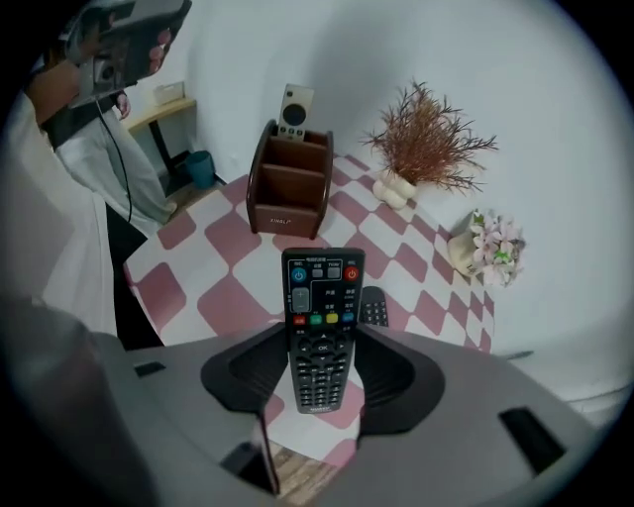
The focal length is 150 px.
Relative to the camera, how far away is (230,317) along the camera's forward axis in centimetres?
16.6

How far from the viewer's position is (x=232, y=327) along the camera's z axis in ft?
0.53

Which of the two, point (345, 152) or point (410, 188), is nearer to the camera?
point (410, 188)

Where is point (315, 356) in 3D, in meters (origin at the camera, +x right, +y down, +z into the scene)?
(-0.003, 0.076, 0.096)

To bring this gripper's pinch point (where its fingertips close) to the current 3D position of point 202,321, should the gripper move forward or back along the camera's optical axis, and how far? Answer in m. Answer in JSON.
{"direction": "forward", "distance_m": 0.046}

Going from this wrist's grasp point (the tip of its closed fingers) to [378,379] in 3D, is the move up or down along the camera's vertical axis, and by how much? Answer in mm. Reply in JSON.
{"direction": "down", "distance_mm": 18}

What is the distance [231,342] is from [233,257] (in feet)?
0.55

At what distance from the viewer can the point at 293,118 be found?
0.592 feet

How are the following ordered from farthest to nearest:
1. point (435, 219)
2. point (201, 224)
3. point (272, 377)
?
point (435, 219) → point (201, 224) → point (272, 377)

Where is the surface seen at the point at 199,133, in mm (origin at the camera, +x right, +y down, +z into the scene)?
(-987, -985, 836)

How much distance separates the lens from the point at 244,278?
7.59 inches

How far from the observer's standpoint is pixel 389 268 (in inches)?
10.41

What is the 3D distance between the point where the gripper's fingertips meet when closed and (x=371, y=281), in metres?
0.17

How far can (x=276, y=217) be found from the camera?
20.1cm

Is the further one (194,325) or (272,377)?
(194,325)

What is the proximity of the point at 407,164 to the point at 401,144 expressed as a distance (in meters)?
0.05

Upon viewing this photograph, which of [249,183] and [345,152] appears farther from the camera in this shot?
[345,152]

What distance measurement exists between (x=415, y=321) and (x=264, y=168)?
342mm

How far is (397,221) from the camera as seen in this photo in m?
0.34

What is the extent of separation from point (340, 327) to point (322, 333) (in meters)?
0.01

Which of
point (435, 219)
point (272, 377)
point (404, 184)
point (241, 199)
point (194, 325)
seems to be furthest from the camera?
point (435, 219)

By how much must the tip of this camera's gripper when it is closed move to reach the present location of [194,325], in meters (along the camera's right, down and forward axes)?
(-0.152, 0.040, 0.040)

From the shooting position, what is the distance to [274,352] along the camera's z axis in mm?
79

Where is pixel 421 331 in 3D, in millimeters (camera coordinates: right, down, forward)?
(183, 142, 221)

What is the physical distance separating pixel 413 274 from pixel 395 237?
90 mm

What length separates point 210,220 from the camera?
0.22 meters

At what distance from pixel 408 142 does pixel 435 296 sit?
1.066 ft
